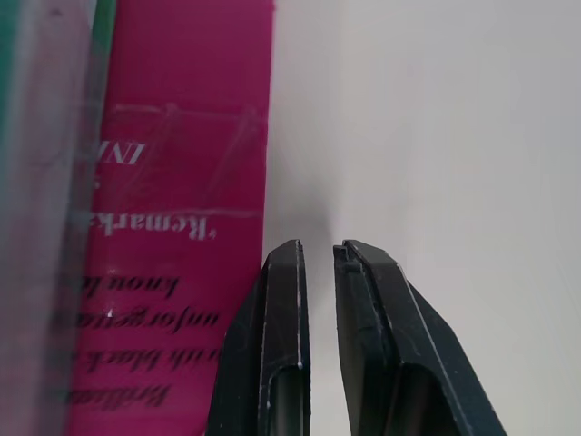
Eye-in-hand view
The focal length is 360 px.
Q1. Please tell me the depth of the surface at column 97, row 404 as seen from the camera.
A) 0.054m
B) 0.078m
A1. B

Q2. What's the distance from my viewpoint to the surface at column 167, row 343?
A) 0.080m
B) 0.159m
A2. A

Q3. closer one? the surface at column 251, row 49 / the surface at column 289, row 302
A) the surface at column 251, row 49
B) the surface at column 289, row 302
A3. B

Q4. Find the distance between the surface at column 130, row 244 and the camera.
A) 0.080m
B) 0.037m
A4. A

